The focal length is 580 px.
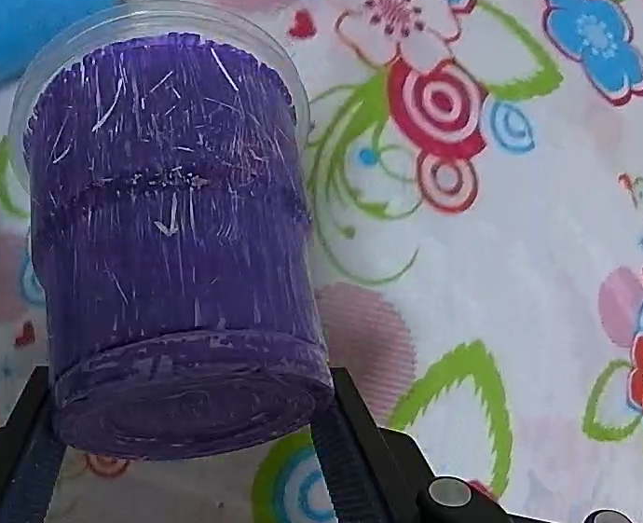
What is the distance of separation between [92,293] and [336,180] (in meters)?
0.157

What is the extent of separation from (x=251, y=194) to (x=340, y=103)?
156 mm

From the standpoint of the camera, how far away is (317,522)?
0.198 m

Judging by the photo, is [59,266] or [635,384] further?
[635,384]

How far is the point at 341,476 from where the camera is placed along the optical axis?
9.7 cm

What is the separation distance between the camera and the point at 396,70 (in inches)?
10.00

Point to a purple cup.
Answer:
(172, 233)

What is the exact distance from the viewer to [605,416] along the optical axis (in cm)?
23.1

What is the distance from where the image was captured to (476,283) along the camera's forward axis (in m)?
0.234

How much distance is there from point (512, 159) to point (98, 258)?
0.212m

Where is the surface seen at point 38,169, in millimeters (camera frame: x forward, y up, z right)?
(103, 18, -56)

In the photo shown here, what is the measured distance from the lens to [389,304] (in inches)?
8.82

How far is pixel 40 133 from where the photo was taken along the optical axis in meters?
0.105

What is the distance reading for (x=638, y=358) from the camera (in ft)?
0.795

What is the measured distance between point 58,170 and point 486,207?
7.49 inches

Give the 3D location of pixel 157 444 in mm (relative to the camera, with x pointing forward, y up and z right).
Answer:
(105, -36, -31)

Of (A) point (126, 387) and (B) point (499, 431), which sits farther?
(B) point (499, 431)

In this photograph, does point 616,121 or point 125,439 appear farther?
point 616,121
